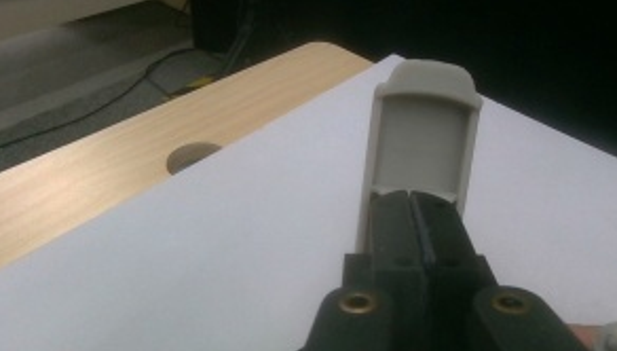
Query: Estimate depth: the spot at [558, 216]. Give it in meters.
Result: Approx. 0.329 meters
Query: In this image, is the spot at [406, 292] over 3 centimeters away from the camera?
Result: Yes
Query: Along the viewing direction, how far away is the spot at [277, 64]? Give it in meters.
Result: Approx. 0.509 meters
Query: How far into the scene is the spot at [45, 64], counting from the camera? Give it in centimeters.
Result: Approx. 166.1 centimeters
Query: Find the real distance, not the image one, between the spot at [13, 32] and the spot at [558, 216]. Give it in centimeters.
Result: Approx. 147.9 centimeters
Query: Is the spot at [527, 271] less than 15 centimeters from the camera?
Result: No
